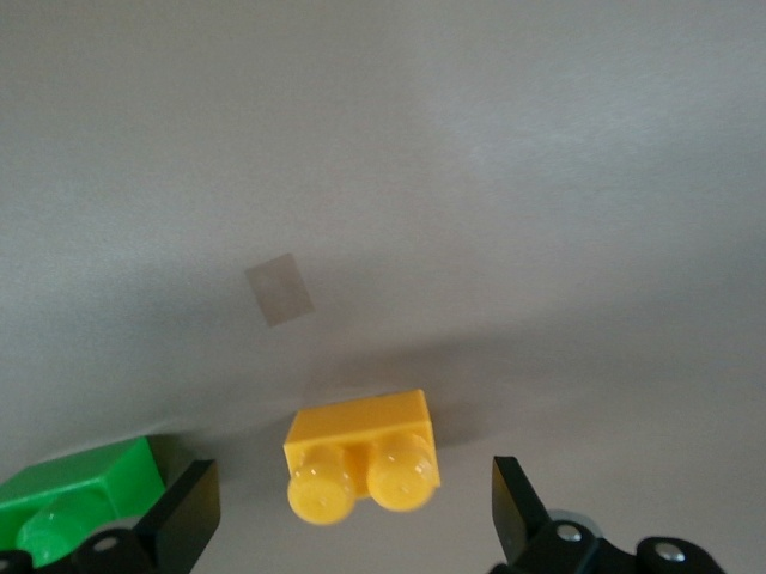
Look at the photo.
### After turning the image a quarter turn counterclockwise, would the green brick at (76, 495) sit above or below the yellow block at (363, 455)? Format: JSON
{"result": "below"}

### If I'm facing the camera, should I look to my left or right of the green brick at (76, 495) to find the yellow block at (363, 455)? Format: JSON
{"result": "left"}

